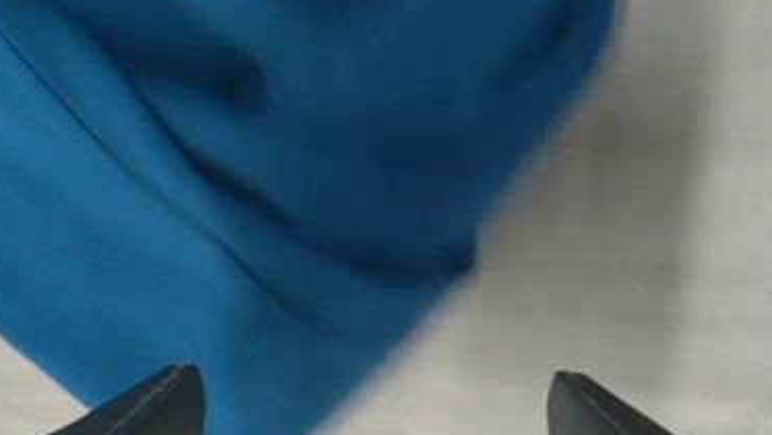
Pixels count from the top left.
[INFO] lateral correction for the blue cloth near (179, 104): Left
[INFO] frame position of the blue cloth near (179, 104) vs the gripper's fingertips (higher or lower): Higher
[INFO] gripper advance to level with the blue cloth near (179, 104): 6.2 centimetres
